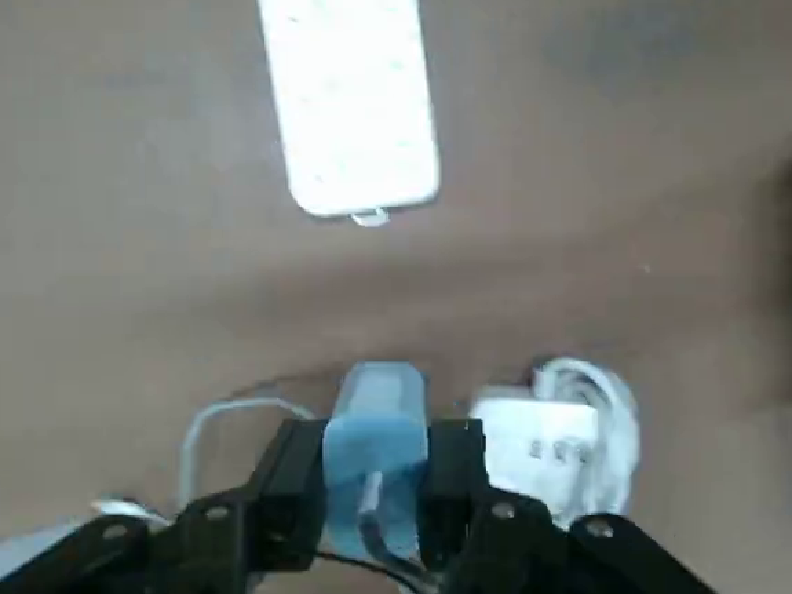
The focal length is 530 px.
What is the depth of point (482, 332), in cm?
33.8
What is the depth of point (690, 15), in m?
0.329
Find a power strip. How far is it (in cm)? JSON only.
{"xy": [342, 73], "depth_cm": 28.3}
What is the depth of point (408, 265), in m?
0.323
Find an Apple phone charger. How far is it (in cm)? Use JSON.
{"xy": [373, 419], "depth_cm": 12.6}
